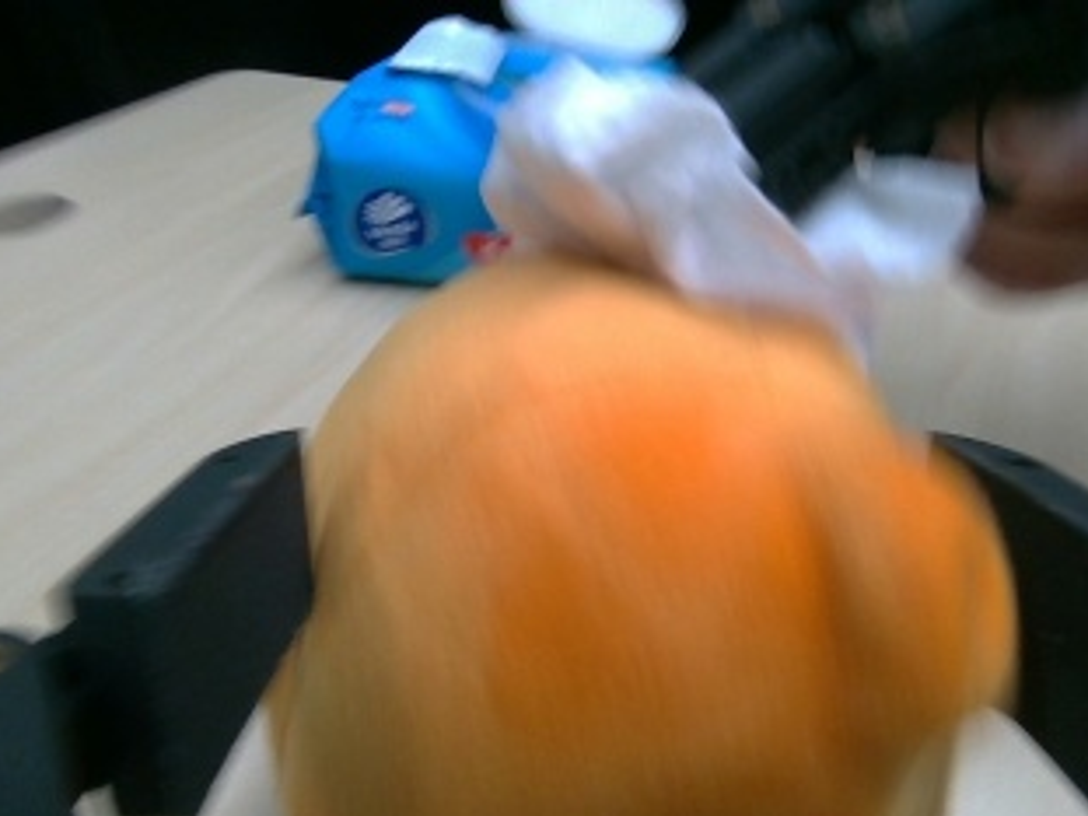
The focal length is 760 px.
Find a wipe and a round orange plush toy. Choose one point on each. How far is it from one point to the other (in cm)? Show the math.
Wipe: pixel (617, 183), depth: about 9.8 cm
Round orange plush toy: pixel (659, 635), depth: about 7.3 cm
Difference across the image: about 5.1 cm
Depth difference = 9.8 - 7.3 = 2.5 cm
Straight-line distance = sqrt(difference across the image^2 + depth difference^2) = sqrt(5.1^2 + 2.5^2) = 5.7 cm
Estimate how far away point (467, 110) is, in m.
0.302
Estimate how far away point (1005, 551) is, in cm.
8.1
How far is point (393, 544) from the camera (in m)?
0.081
